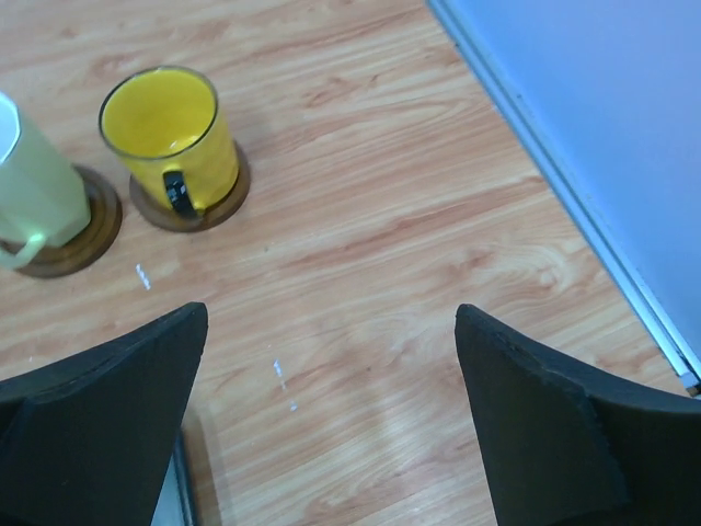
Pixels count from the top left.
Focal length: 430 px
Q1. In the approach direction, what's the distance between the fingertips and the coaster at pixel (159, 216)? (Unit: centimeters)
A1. I'd say 19cm.

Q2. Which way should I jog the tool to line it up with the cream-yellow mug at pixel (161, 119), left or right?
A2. Left, judging by the image.

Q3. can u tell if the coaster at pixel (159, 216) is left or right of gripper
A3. The answer is left.

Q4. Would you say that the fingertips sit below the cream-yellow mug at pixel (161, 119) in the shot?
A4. Yes.

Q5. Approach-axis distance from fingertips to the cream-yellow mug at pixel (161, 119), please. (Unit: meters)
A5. The cream-yellow mug at pixel (161, 119): 0.24m.

